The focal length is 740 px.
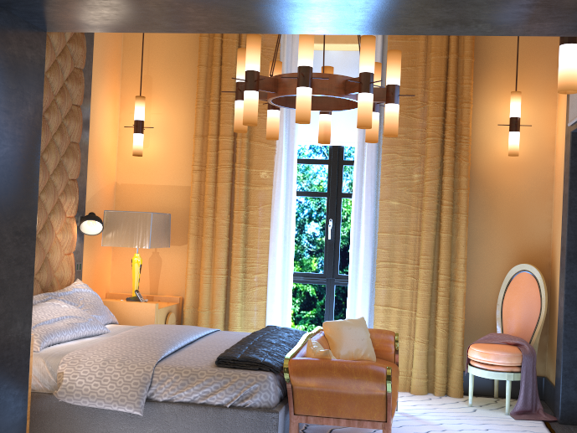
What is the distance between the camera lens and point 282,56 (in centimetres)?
653

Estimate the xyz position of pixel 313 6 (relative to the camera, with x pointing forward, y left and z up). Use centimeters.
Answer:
(252, -9, 71)

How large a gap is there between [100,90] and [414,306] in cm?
328

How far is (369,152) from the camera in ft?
20.8

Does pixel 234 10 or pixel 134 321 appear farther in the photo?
pixel 134 321

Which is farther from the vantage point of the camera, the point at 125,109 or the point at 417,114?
the point at 125,109

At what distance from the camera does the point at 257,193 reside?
6.51 m

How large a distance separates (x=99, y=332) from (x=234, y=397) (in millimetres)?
1465

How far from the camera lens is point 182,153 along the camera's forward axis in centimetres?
680

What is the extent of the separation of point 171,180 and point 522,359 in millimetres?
3406

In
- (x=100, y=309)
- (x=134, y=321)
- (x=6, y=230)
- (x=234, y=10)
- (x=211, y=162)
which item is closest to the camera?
(x=234, y=10)

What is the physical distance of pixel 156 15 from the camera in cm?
274

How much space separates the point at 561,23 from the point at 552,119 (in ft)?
12.8

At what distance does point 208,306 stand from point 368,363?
261cm

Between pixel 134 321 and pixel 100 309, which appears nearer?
pixel 100 309

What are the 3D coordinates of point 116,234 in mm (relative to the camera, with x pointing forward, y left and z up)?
(6151, 1408, -145)

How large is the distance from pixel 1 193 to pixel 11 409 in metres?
0.85

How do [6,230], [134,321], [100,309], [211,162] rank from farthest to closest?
[211,162], [134,321], [100,309], [6,230]

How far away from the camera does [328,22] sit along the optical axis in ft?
8.87

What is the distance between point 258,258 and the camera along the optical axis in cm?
651

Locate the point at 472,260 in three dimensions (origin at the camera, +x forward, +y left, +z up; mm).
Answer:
(6325, -1583, -381)

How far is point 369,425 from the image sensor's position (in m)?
4.16

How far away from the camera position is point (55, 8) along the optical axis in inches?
107
